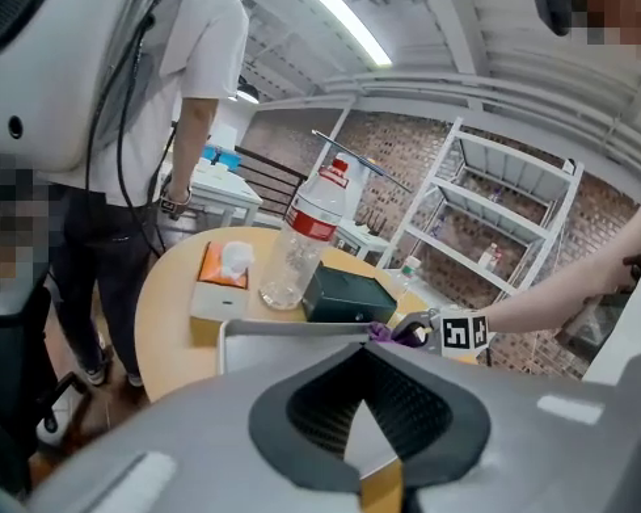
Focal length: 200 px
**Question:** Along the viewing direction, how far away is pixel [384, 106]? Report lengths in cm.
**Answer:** 234.9

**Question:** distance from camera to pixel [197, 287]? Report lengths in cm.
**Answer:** 29.5

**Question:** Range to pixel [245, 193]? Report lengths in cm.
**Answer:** 119.6

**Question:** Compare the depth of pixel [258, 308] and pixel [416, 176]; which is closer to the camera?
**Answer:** pixel [258, 308]

